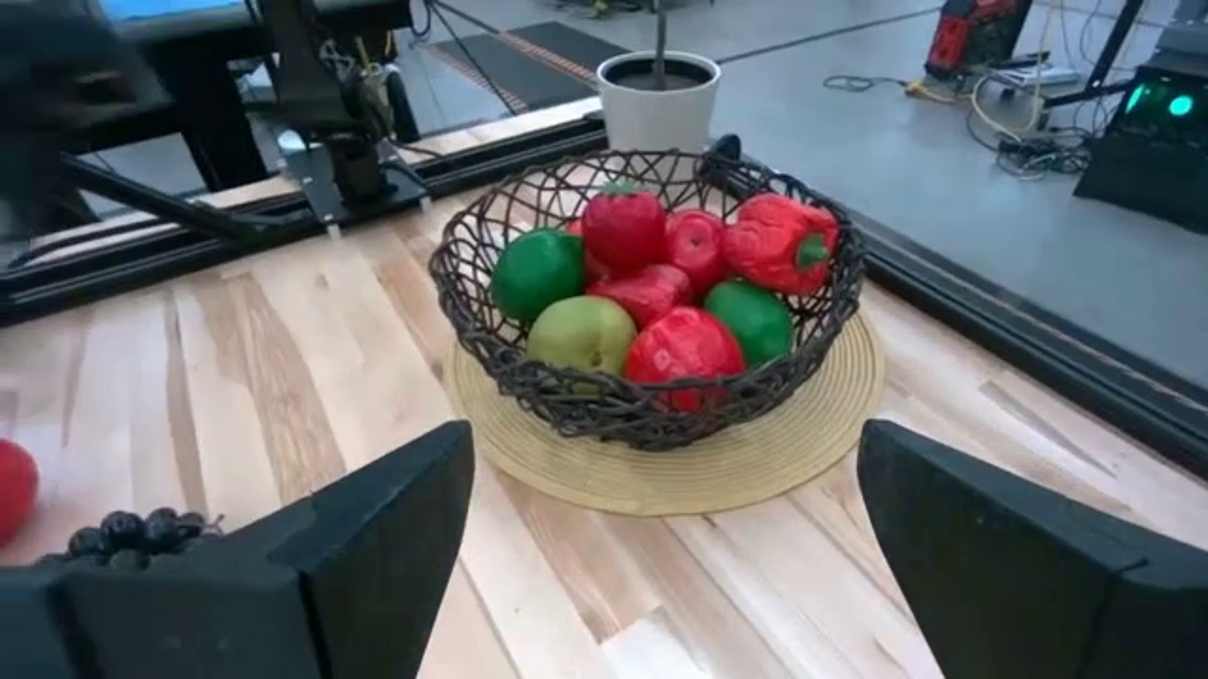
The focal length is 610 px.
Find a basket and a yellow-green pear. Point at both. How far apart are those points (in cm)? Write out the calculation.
Basket: at (642, 283), depth ≈ 46.5 cm
Yellow-green pear: at (582, 336), depth ≈ 42.6 cm
Difference in the image plane ≈ 6.0 cm
Depth difference = 46.5 - 42.6 = 3.9 cm
Distance = sqrt(difference in the image plane^2 + depth difference^2) = sqrt(6.0^2 + 3.9^2) = 7.2 cm
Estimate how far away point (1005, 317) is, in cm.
52.0
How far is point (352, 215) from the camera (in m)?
0.672
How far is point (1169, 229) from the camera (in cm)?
223.5
